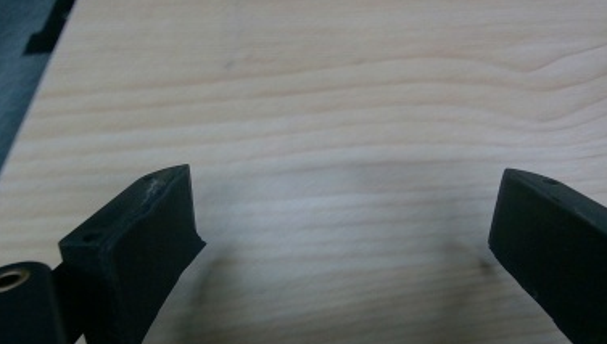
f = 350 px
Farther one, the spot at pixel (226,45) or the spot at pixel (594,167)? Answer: The spot at pixel (226,45) is more distant.
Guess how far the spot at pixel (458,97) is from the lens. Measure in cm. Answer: Around 13.2 cm.
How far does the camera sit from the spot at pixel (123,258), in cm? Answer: Maybe 6.5 cm.
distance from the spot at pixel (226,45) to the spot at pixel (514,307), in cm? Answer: I get 14.5 cm.
